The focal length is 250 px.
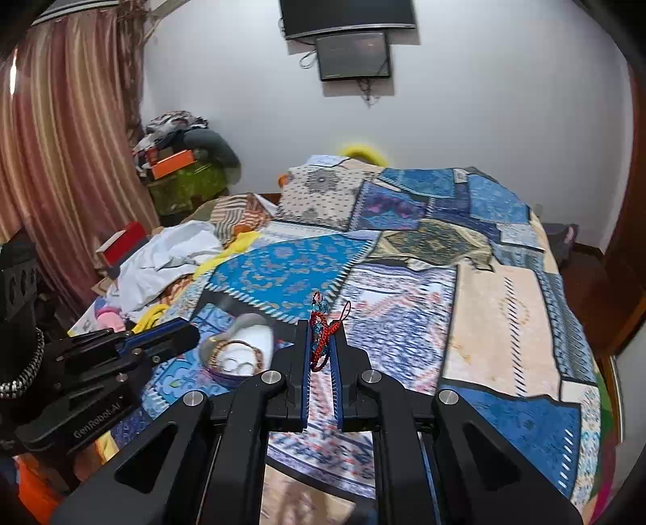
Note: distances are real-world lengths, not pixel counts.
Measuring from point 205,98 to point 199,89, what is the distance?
10.2 centimetres

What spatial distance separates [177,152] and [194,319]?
1.444 metres

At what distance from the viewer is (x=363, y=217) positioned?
0.652 metres

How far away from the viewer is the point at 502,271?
33.1cm

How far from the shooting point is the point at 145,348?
0.127 m

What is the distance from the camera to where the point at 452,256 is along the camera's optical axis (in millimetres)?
397

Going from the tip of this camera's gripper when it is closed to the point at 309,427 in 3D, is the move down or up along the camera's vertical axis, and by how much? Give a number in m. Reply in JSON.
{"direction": "down", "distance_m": 0.101}

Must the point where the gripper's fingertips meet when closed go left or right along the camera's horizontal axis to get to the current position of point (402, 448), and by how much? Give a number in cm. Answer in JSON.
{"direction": "right", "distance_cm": 2.1}

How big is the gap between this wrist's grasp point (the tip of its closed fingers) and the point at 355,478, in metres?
0.123

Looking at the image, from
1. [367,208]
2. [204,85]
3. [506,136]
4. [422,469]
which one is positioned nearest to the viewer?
[422,469]

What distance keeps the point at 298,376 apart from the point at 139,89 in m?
2.464

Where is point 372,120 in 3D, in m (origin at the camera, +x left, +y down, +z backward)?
(-0.338, -0.850, -1.238)

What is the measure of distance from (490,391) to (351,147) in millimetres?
1480

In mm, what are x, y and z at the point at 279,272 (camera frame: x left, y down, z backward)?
(59, 9, -416)

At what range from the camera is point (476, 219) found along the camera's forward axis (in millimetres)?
578

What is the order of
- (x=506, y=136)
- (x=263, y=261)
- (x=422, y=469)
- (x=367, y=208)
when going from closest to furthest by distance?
(x=422, y=469), (x=263, y=261), (x=367, y=208), (x=506, y=136)

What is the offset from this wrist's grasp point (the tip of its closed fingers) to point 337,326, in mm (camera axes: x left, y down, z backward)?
(-9, -9, 16)

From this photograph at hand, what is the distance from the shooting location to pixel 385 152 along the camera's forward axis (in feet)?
4.406

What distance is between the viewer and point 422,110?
1.098m

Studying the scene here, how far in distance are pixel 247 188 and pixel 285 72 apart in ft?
3.023

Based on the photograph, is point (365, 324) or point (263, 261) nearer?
point (365, 324)

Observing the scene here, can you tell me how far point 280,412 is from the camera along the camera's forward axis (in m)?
0.067

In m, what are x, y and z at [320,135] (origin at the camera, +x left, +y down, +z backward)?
(-0.039, -0.815, -1.397)

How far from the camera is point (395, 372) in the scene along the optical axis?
0.214 metres

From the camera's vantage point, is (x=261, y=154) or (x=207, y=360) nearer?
(x=207, y=360)

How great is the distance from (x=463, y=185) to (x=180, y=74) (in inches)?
80.72
